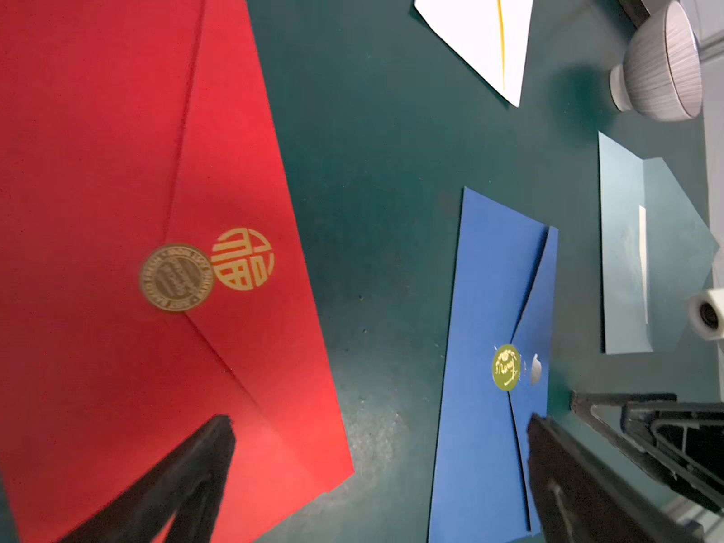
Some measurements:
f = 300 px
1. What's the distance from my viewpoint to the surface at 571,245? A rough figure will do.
Maybe 0.27m.
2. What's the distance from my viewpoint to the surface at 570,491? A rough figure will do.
Maybe 0.08m.
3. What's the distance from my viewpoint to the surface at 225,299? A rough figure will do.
Maybe 0.13m.
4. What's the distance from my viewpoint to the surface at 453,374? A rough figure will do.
Maybe 0.19m.
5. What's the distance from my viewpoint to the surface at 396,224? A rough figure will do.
Maybe 0.18m.
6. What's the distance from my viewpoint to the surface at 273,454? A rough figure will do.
Maybe 0.14m.
